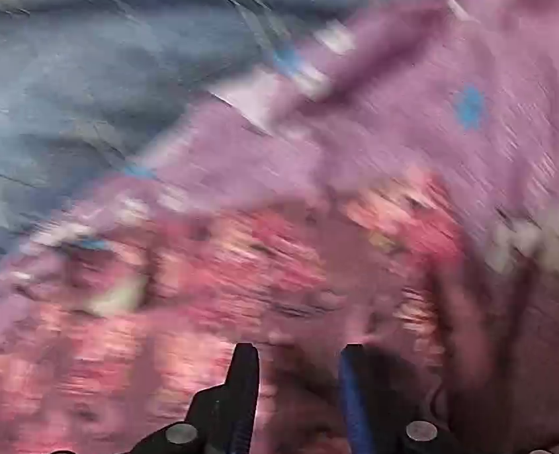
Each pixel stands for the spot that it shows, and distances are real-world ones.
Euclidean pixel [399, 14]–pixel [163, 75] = 17.6 centimetres
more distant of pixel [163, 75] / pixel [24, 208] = Pixel [24, 208]
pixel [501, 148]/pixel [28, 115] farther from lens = Pixel [28, 115]
